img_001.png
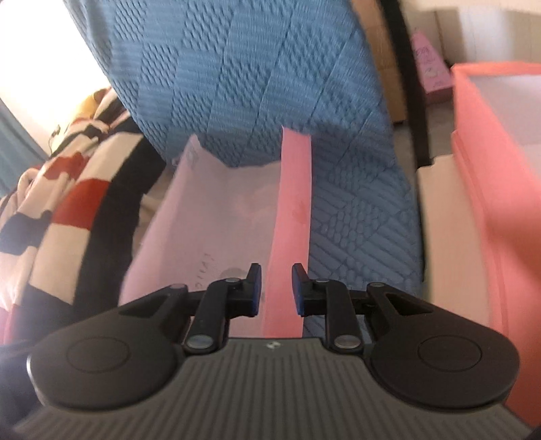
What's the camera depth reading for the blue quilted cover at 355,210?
25.4 cm
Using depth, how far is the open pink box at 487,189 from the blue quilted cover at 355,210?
13.9 cm
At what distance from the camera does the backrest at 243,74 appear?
24.7 cm
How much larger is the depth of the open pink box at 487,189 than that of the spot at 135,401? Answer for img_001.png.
13.3 cm
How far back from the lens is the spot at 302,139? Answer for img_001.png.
27.7 cm
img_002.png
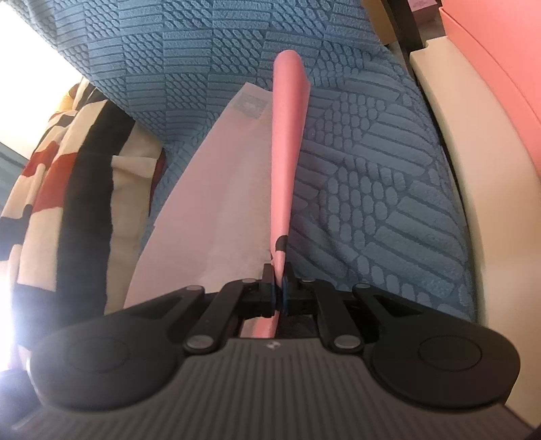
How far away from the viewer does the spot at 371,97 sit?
19.5 cm
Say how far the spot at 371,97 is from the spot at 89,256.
37.9 cm
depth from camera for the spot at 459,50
15.6 cm
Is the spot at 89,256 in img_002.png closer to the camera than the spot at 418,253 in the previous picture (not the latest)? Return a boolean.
false
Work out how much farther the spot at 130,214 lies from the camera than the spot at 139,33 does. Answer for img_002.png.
12.4 cm
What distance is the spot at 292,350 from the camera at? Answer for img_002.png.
5.5 cm
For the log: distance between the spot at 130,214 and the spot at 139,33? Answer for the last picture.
24.8 cm
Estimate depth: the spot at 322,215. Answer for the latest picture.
18.1 cm
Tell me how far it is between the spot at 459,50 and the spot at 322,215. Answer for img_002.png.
21.6 cm
